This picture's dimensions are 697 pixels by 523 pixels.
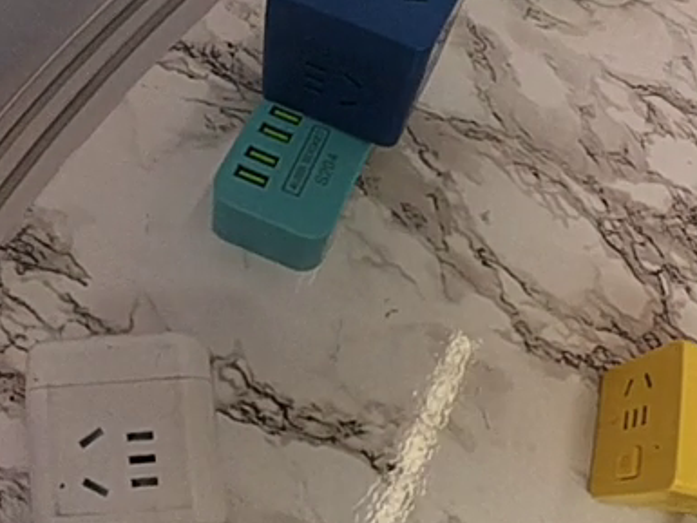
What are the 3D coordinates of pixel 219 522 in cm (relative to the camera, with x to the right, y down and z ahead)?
(-3.7, 7.1, 15.8)

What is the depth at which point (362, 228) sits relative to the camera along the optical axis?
0.260m

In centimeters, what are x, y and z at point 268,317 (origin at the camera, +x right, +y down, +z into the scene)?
(-3.1, 2.2, 23.8)

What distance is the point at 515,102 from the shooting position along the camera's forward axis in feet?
1.001

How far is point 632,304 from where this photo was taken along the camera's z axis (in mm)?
272

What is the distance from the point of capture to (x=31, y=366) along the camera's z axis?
0.530 feet

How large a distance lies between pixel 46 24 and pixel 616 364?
1.125 feet

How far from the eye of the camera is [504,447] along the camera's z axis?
23.5 cm

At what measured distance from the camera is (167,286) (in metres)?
0.235

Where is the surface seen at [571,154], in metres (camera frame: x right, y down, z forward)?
(0.114, -0.056, 0.299)

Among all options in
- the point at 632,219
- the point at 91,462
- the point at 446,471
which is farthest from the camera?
the point at 632,219

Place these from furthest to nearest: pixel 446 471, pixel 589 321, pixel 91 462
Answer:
1. pixel 589 321
2. pixel 446 471
3. pixel 91 462

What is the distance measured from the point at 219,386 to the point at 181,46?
0.165 m

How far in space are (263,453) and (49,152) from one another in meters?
0.164

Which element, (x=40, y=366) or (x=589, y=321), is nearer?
(x=40, y=366)

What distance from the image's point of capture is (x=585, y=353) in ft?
0.845

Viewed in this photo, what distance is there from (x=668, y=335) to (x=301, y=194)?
0.189 metres

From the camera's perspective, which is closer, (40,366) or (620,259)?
(40,366)

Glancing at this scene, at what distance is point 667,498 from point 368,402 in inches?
4.84

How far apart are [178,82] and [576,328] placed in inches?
8.51

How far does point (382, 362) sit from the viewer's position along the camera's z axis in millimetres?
240

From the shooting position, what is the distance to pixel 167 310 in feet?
0.760

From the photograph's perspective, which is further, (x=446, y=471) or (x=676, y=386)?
(x=446, y=471)
